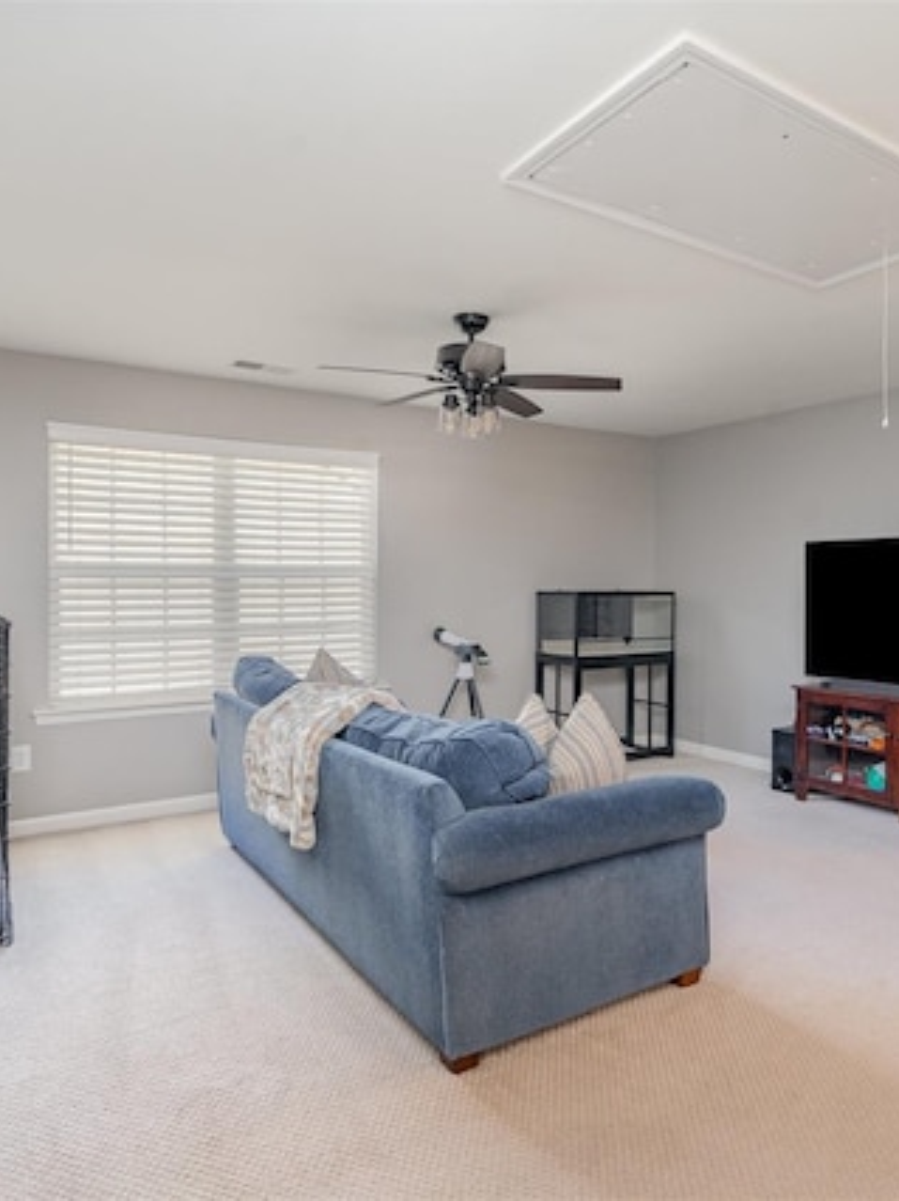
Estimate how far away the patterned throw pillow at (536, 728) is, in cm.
264.9
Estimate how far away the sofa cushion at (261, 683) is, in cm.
372.6
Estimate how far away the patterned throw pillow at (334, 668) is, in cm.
402.1
